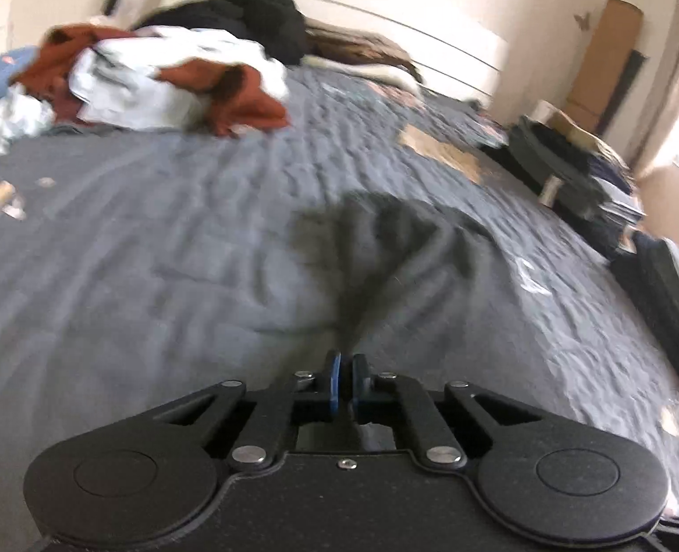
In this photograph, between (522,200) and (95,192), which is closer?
(95,192)

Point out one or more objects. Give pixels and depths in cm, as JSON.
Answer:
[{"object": "bed", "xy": [139, 261], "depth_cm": 19.2}]

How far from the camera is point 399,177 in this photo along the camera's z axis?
44.8cm

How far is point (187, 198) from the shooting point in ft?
0.84

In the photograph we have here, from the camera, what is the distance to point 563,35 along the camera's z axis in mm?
1162

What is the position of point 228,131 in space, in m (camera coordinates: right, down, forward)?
(-0.139, -0.180, 0.368)

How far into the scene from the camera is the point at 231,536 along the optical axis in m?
0.04

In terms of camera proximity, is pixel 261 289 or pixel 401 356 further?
pixel 261 289

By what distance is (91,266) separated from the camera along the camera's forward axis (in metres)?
0.17

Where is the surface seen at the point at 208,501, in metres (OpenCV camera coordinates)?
(-0.023, 0.039, 0.045)

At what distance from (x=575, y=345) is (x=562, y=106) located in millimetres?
1855

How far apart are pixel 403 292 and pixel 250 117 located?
0.33 meters

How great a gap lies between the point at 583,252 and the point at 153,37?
0.82 metres

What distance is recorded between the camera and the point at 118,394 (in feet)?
0.42

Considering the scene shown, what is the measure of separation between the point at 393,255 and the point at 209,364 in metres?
0.16

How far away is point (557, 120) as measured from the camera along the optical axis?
0.58 m

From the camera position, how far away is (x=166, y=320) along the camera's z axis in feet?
0.56
